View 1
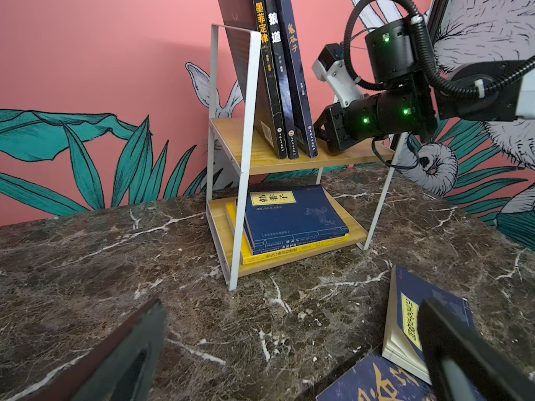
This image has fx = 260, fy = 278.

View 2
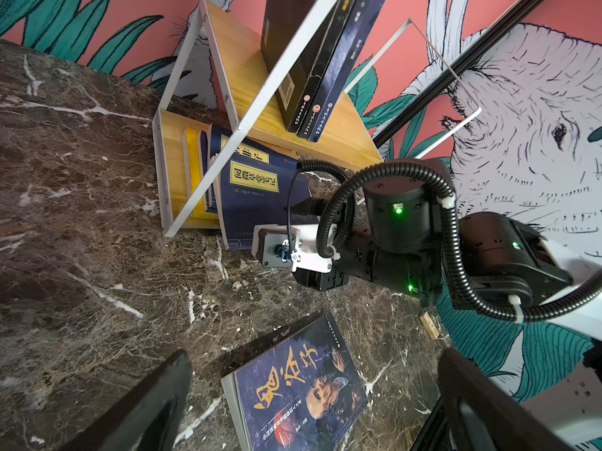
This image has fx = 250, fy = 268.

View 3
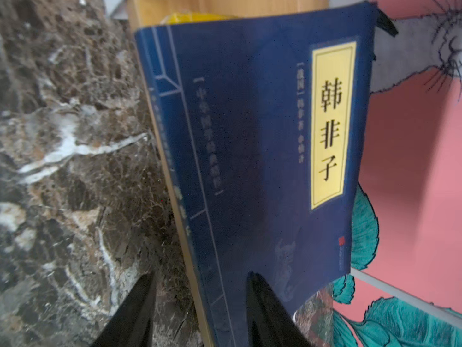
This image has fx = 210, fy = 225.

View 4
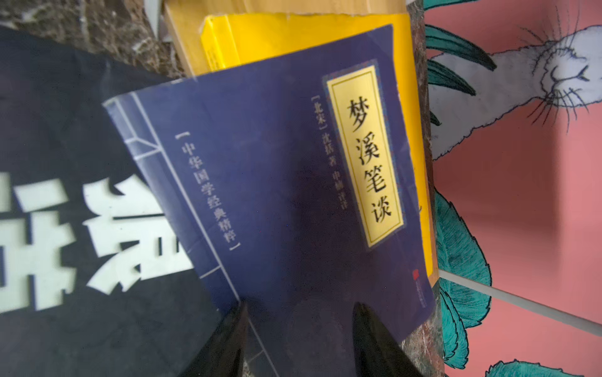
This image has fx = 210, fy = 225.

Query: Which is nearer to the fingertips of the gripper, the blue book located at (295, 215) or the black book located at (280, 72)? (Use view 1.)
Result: The black book.
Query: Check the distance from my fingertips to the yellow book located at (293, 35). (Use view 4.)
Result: 12.6 cm.
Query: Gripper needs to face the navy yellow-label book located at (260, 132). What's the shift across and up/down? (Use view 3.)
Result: 3.2 cm right; 5.2 cm up.
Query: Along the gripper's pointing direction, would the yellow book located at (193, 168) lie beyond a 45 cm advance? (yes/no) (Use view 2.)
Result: No.
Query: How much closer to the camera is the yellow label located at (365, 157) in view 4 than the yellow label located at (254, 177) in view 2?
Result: 27.6 cm.
